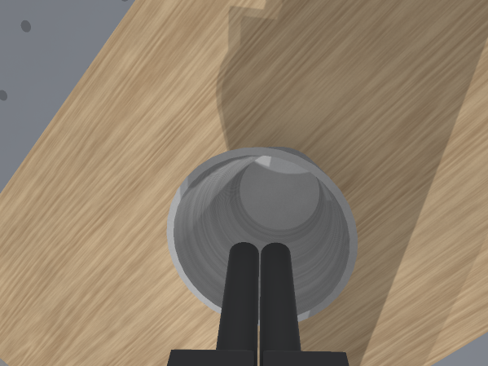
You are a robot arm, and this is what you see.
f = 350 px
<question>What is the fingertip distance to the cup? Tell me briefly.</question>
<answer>Close to 7.0 cm.</answer>
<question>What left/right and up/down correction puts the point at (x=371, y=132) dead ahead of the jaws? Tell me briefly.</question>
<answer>Roughly 6.3 cm right and 3.3 cm up.</answer>
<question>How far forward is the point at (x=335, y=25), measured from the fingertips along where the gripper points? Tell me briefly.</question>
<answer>Estimated 8.7 cm.</answer>
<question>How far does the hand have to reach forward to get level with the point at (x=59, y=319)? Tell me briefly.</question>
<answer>About 7.7 cm, forward only.</answer>
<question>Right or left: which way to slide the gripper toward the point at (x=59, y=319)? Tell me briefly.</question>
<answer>Left, I think.</answer>
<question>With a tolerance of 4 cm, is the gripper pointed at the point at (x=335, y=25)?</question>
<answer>No</answer>
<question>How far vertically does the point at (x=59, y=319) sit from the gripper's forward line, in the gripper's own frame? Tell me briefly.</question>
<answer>Roughly 12.1 cm down.</answer>
